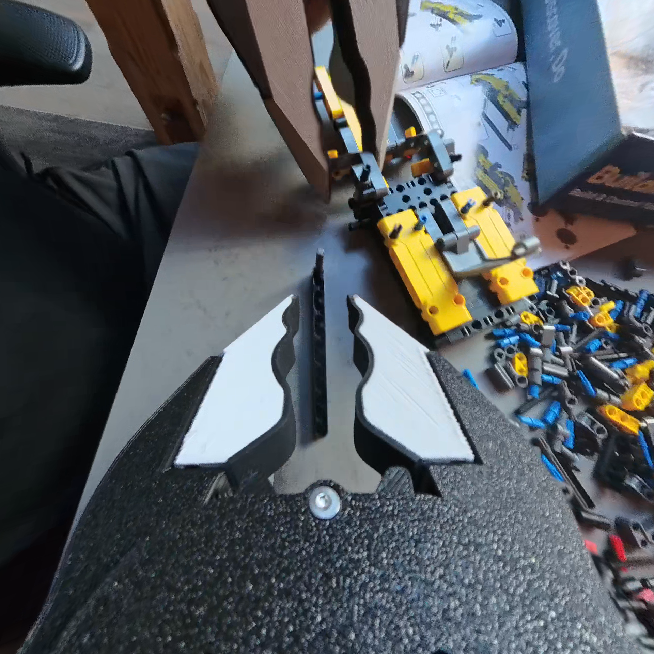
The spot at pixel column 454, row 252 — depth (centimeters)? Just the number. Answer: 15.6
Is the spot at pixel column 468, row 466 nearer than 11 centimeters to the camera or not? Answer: Yes.
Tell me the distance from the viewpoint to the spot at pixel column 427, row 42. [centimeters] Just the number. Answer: 22.5
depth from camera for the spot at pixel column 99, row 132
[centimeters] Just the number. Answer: 100.0
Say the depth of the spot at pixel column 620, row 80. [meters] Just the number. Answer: 0.239
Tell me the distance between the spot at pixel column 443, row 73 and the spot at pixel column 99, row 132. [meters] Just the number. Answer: 1.300
